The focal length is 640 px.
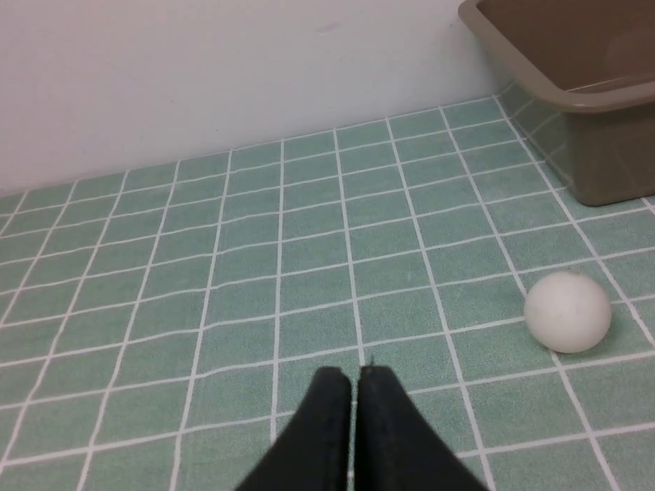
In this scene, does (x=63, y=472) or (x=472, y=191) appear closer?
(x=63, y=472)

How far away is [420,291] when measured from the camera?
0.37 metres

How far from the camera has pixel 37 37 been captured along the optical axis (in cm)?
50.0

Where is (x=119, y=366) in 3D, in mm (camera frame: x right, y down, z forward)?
(-119, 69, 367)

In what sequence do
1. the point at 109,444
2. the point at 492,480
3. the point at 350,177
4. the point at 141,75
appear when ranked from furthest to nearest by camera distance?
the point at 141,75
the point at 350,177
the point at 109,444
the point at 492,480

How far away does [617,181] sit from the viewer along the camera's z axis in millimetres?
386

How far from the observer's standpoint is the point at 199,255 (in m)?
0.44

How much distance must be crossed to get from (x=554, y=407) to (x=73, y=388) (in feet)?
0.83

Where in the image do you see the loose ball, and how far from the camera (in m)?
(567, 311), 0.300 m

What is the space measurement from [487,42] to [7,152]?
1.325 ft

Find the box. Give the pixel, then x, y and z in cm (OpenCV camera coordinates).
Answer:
(632, 144), at (17.5, -5.8, 36.5)

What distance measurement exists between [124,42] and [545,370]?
0.40 meters

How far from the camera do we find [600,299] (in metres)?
0.30

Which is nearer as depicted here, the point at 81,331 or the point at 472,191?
the point at 81,331

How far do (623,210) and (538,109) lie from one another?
8.3cm

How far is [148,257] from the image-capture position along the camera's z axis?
1.484ft

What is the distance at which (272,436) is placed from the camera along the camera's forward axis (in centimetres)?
30.6

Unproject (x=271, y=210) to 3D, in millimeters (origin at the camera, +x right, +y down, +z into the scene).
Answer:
(-41, -26, 472)

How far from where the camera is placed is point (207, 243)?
45.2 centimetres
